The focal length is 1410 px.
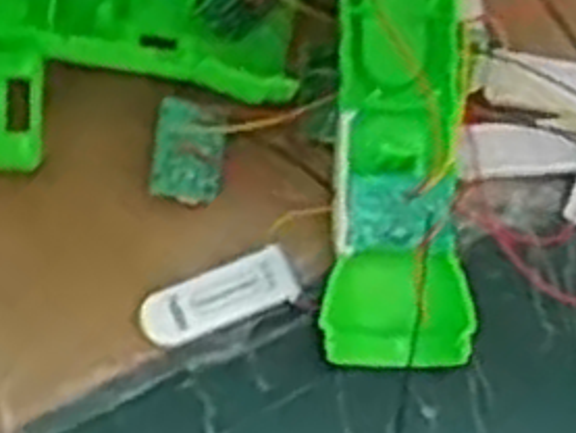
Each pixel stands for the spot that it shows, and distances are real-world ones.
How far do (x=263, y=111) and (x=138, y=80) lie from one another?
4.7 cm

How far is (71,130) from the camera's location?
516 mm

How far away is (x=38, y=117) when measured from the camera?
0.49 metres

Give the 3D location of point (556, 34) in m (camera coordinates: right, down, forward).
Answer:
(0.103, -0.070, 0.555)

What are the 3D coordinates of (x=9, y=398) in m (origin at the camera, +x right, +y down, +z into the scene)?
(-0.099, 0.064, 0.494)

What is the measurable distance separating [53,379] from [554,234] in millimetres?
193

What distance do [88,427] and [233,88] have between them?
0.13m

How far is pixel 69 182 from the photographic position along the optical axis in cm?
51.4

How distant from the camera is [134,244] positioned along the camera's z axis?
516 mm

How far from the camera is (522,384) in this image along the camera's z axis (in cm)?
50.8

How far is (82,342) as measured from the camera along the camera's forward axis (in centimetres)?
50.6

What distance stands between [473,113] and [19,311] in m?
0.18

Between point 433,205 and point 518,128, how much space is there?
0.193ft

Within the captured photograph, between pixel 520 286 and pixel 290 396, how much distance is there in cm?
9.4

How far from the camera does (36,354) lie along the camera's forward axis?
500mm

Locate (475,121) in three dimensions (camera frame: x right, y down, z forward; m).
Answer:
(0.070, -0.035, 0.535)

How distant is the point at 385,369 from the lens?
502 mm

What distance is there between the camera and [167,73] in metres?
0.51
